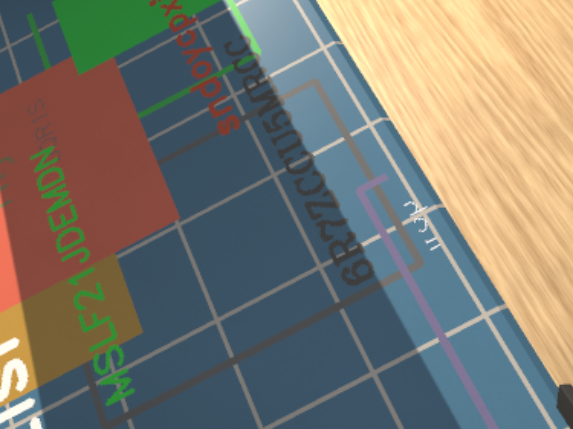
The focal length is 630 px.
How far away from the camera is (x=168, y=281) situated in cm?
14.7

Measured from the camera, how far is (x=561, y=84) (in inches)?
32.13

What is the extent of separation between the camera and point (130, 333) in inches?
5.68

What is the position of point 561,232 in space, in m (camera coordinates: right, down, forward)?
(0.331, 0.022, 0.749)

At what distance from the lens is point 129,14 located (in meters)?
0.179

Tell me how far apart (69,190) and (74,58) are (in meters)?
0.040

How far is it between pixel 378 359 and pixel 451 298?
0.78 inches

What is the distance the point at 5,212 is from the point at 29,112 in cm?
2.9

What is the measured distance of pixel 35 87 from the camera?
177 mm

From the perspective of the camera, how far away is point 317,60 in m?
0.159

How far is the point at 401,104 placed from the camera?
33.88 inches

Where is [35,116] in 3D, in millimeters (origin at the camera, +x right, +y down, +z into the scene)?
(-67, -26, 173)

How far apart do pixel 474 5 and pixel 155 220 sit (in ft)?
2.785

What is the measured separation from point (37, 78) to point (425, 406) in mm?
134

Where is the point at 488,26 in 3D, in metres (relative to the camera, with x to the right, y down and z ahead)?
(0.281, -0.262, 0.872)

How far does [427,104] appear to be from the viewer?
85.1 centimetres

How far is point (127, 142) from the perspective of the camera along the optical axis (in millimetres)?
163
